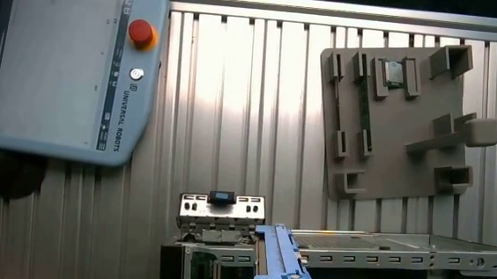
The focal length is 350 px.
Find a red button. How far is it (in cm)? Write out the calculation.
Position in the image: (141, 32)
Opposite edges: (132, 39), (151, 26)
Size in pixels = √((151 - 132)² + (39 - 26)²) = 23 px
True size ≈ 2.9 cm
Distance = focal length × true size / size in pixels = 350 × 2.9 / 23 = 44.1 cm
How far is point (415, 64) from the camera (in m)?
0.496
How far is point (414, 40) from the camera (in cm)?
51.6
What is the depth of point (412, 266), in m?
0.328
